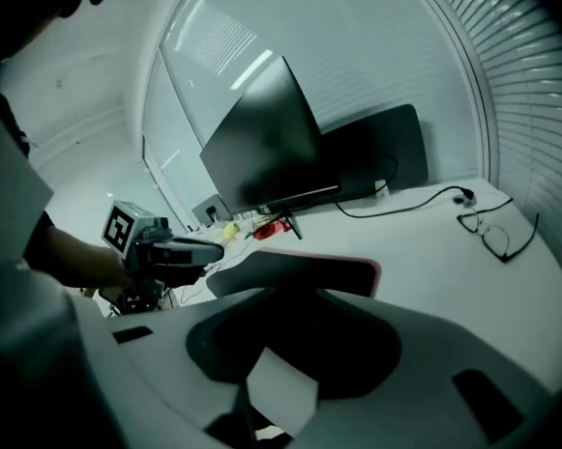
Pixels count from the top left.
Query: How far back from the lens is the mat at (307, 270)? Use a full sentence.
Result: The mat at (307, 270) sits 12.0 in from the camera.
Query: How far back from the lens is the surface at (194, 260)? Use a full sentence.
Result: The surface at (194, 260) sits 7.8 in from the camera.
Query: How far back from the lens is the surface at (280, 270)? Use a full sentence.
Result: The surface at (280, 270) sits 13.6 in from the camera.
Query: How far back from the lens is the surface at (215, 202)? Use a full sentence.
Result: The surface at (215, 202) sits 42.5 in from the camera.
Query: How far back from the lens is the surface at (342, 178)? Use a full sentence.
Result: The surface at (342, 178) sits 17.8 in from the camera.
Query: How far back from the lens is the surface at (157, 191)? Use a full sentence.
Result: The surface at (157, 191) sits 90.2 in from the camera.
